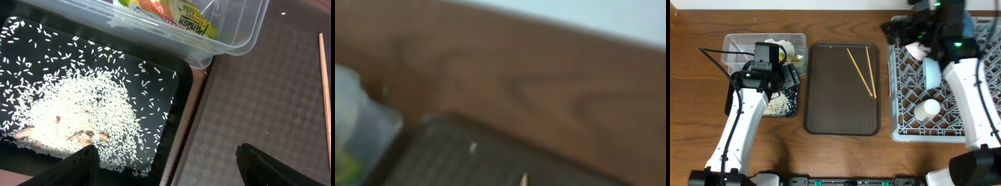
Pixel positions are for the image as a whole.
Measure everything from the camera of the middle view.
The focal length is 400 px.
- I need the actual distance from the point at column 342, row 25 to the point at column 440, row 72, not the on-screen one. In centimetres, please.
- Around 21.3 centimeters.
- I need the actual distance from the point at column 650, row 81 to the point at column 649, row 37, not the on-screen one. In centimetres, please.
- Around 5.5 centimeters.
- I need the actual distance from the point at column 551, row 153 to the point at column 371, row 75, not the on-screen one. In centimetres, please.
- Around 28.9 centimeters.
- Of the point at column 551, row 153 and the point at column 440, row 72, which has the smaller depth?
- The point at column 551, row 153.
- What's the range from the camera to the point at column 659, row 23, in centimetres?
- Around 43.3 centimeters.
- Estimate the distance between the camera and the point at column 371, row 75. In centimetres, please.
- Around 57.7 centimeters.
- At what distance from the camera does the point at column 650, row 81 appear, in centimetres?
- Around 44.3 centimeters.
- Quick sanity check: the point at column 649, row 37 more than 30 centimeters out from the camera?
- Yes.
